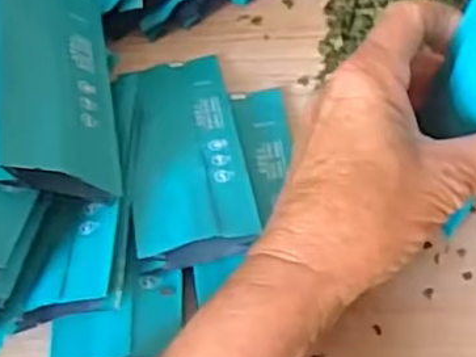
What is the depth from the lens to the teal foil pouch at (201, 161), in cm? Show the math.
Edge pixels: (154, 67), (202, 261)
Actual size across the view: about 9.4 cm
Size in pixels = sqrt((202 - 154)^2 + (261 - 67)^2) = 200 px
Focal length: about 790 px
Distance from the camera = focal length * actual size / size in pixels = 790 * 9.4 / 200 = 37.1 cm
